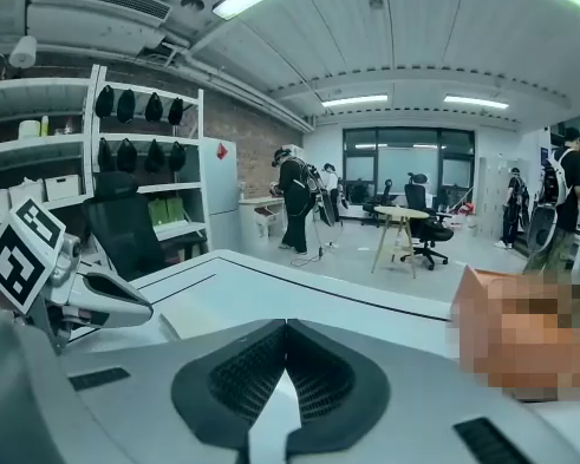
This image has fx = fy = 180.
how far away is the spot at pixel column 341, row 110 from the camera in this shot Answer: 386.2 centimetres.
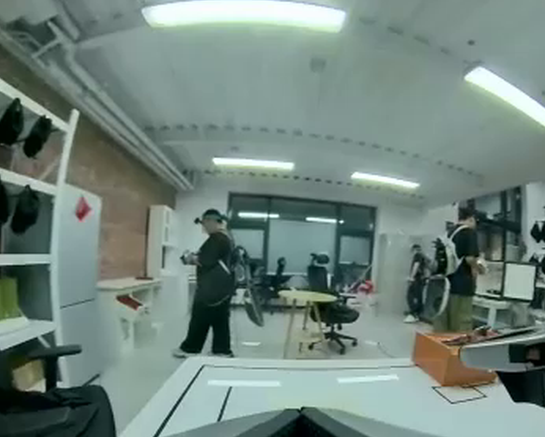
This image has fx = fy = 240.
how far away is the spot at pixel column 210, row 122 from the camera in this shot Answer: 338.9 centimetres.
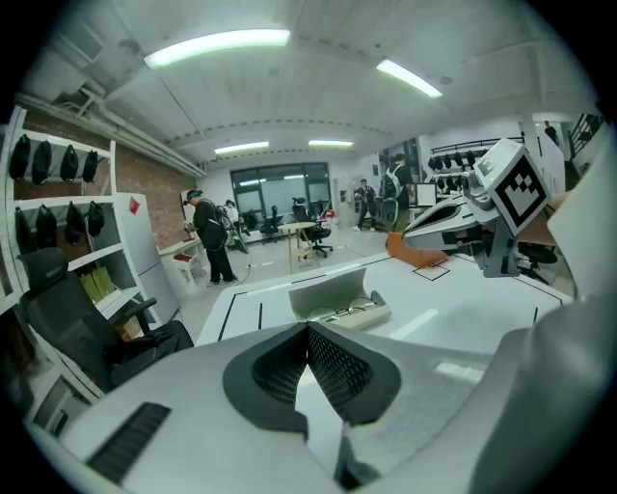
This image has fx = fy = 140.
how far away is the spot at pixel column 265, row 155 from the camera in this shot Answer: 419.6 centimetres.
